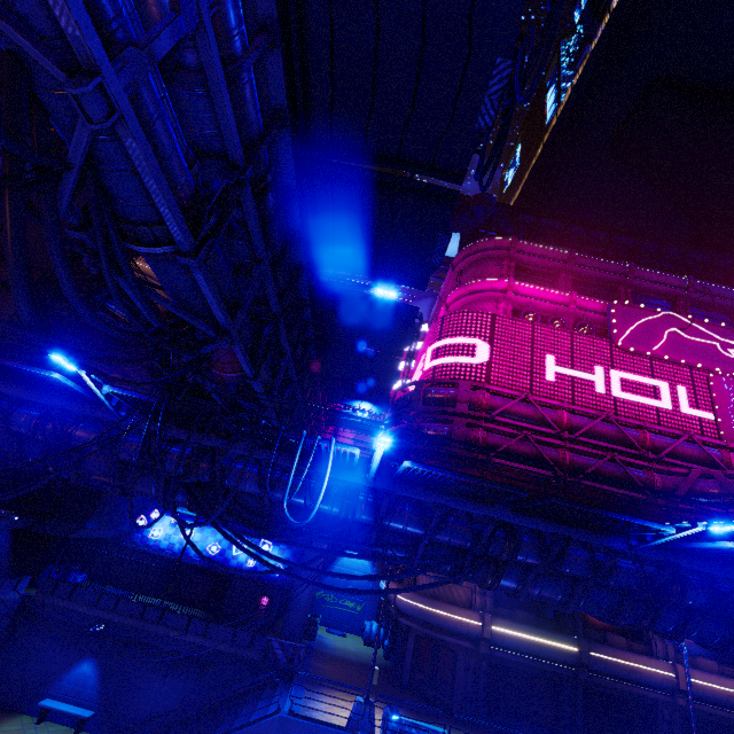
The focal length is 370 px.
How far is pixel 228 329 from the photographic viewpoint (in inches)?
320

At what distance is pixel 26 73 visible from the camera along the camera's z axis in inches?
158

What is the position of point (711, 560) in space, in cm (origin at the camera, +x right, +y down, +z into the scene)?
(952, 534, 1013)

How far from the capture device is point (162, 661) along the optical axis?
18.6 meters

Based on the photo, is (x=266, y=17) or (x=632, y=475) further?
(x=632, y=475)

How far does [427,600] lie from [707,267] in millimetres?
46607

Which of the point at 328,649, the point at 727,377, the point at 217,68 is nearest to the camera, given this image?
the point at 217,68

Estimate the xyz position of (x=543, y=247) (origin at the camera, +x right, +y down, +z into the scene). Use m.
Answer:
(15.07, -10.26, 31.41)

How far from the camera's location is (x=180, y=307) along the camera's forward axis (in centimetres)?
756

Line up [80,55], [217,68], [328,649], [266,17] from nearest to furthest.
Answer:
[80,55] < [217,68] < [266,17] < [328,649]

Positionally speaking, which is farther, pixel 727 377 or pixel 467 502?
pixel 727 377

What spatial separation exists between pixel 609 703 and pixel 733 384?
22.0m

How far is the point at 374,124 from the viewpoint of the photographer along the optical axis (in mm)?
8492

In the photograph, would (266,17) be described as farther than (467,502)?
No

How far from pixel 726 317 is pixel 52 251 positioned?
43.7 metres

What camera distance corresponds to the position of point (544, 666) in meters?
18.9

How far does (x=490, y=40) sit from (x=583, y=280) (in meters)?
29.9

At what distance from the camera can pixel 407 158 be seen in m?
9.05

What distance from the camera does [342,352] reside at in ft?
61.6

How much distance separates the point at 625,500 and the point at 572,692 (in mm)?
10305

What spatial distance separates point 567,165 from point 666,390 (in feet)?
150

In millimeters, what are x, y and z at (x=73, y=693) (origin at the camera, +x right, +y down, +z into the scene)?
(-14222, 15836, 17812)

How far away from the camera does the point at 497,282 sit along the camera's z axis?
1163 inches
